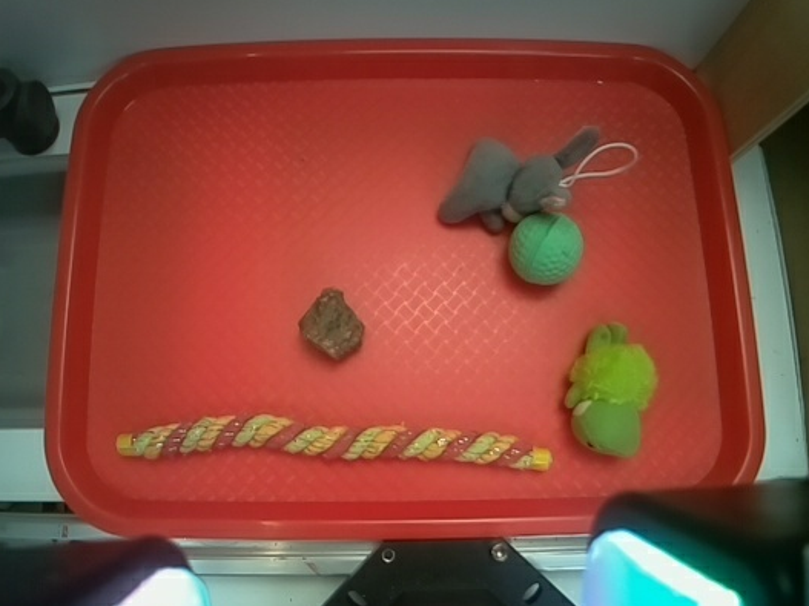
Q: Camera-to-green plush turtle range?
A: Around 27.1 cm
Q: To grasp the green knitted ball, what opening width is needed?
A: Around 4.1 cm
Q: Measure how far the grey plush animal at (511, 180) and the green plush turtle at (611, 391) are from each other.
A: Around 13.3 cm
